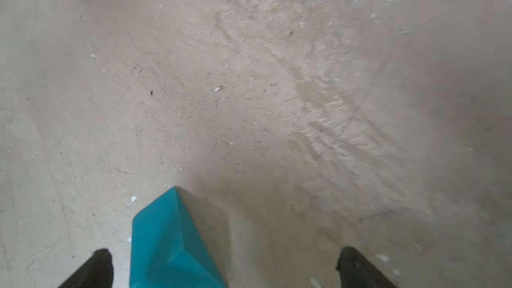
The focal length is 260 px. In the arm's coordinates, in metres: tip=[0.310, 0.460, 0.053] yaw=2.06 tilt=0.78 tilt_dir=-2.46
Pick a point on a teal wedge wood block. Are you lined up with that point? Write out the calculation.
Teal wedge wood block: at (175, 258)
Spot straight below the gripper: (235, 246)
Gap right in the image ≈ -0.022 m
Gap up in the image ≈ -0.001 m
Image right, in the arm's axes = (cos(yaw), sin(yaw)) = (cos(2.06), sin(2.06)) = (-0.470, 0.883)
Image up, in the arm's axes = (-sin(yaw), cos(yaw)) = (-0.883, -0.470)
Move = gap right · image right + gap up · image up = -0.022 · (-0.470, 0.883) + (-0.001) · (-0.883, -0.470) = (0.011, -0.019) m
New position = tip + move = (0.310, 0.460) + (0.011, -0.019) = (0.321, 0.441) m
Distance to move = √(0.011² + (-0.019)²) = 0.022 m
Lined up (within 0.02 m)? 0.022 ≥ 0.02, so no
